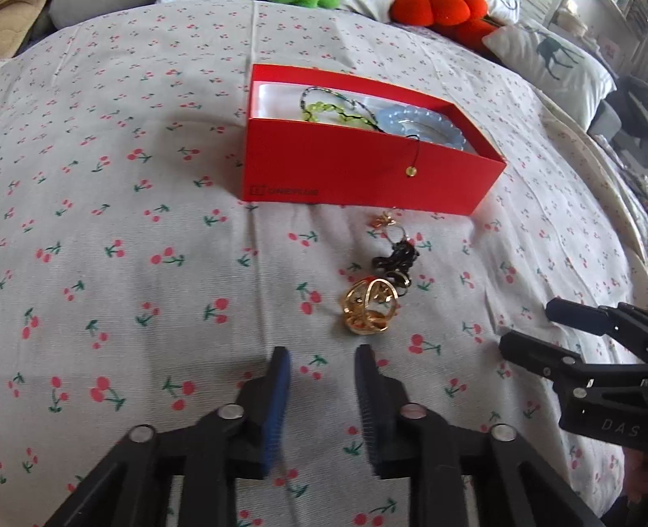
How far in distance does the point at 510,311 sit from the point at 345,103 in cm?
19.1

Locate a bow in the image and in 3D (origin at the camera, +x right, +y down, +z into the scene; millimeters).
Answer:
[389,227], at (43, -29, 192)

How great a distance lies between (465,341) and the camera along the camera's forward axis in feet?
0.500

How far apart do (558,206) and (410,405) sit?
357 millimetres

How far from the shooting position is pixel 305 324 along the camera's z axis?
5.58 inches

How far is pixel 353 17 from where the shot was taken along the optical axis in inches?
15.06

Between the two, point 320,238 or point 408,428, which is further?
point 320,238

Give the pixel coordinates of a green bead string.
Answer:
(323,107)

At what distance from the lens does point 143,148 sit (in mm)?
171

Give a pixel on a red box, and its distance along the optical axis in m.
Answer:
[364,178], 0.176 m

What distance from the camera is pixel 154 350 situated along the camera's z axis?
117 mm

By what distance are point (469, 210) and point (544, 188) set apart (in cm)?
18.9

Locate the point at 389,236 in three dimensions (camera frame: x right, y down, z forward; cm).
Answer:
(4.2, -2.3, 18.7)

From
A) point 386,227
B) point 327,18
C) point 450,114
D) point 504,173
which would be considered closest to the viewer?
point 386,227

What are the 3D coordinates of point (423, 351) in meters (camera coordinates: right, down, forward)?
(0.051, 0.041, 0.145)

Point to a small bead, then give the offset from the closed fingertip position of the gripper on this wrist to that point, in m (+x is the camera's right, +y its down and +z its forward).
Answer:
[411, 171], offset (0.053, -0.096, 0.038)

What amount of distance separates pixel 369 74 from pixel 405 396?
0.379m

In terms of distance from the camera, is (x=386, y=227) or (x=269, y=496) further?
(x=386, y=227)

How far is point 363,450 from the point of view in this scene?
109 mm

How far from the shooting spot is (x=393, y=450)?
66 mm

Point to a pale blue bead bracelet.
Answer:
(420,121)

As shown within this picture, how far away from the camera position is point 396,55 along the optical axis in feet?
1.232
